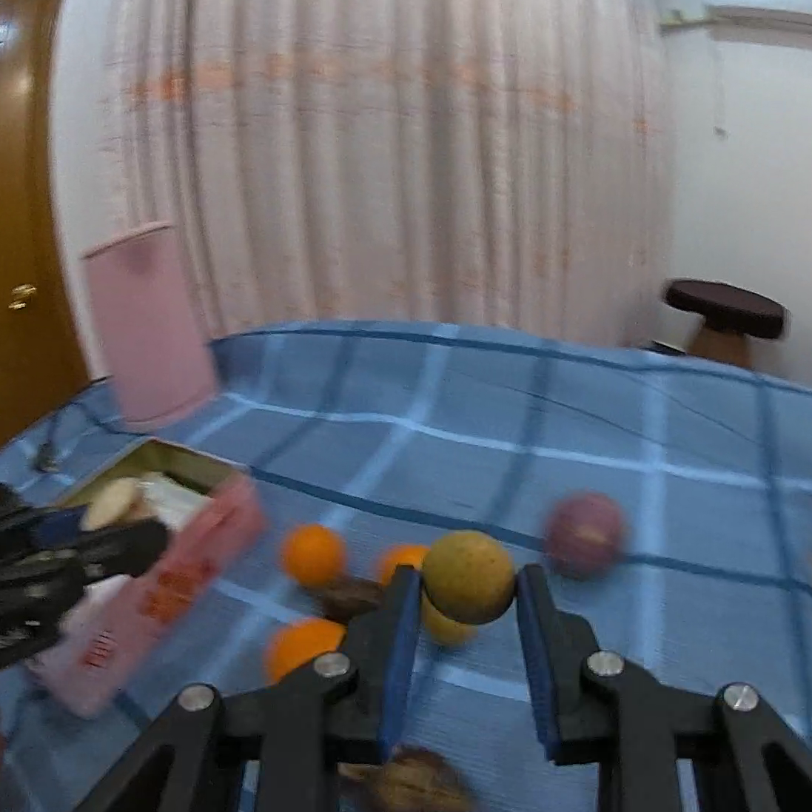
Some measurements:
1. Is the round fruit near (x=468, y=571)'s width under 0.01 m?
No
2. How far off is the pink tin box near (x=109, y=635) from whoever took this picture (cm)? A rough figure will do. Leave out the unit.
18
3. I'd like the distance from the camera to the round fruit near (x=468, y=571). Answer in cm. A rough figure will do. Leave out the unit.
11
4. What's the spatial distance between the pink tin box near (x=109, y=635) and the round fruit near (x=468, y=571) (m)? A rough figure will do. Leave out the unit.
0.22
